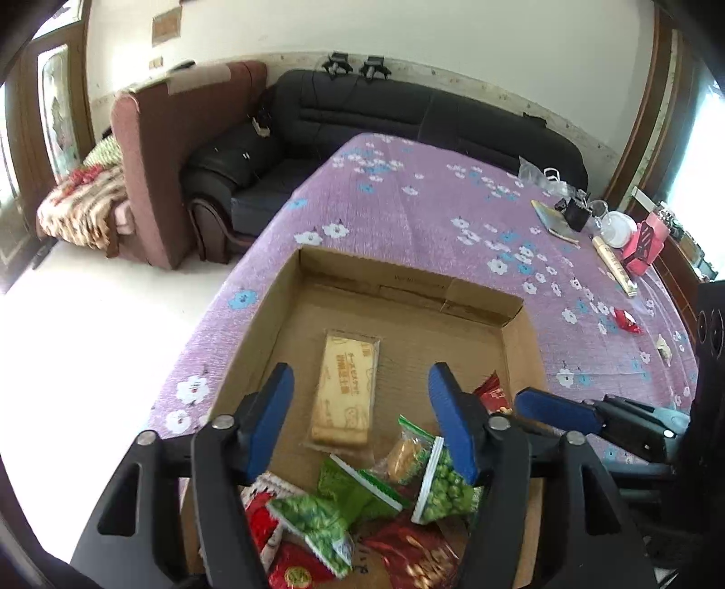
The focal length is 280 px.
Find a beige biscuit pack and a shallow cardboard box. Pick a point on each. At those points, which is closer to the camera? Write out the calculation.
Beige biscuit pack: at (340, 422), depth ≈ 15.4 cm
Shallow cardboard box: at (426, 317), depth ≈ 23.1 cm
Depths: 15.4 < 23.1
Closer to the camera: beige biscuit pack
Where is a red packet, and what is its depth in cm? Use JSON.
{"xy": [492, 395], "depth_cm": 16.2}
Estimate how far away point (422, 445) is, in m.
0.140
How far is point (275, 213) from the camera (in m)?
0.979
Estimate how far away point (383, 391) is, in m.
0.183
